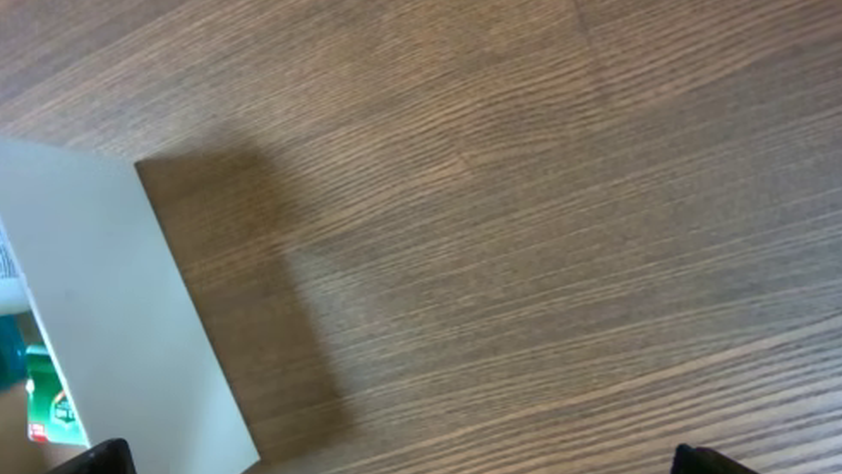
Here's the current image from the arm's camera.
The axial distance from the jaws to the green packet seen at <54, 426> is 17 cm.
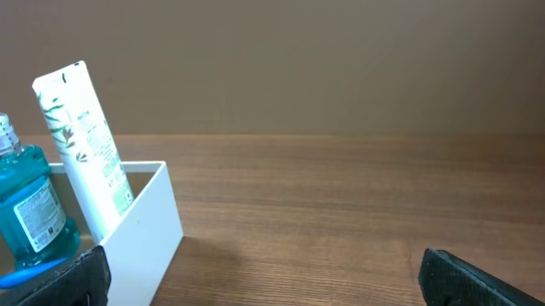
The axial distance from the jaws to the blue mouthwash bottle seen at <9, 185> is 18 cm.
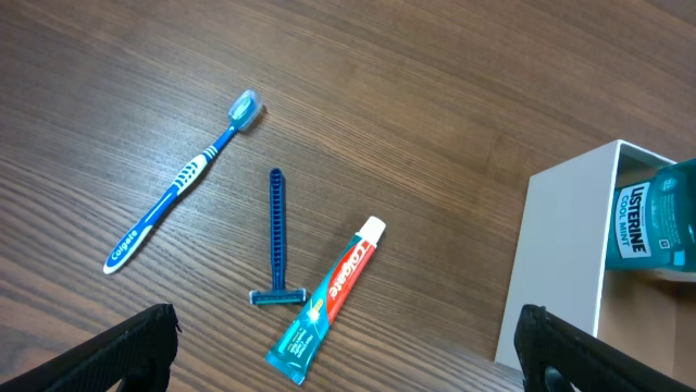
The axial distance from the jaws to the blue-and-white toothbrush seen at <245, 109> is 24 cm.
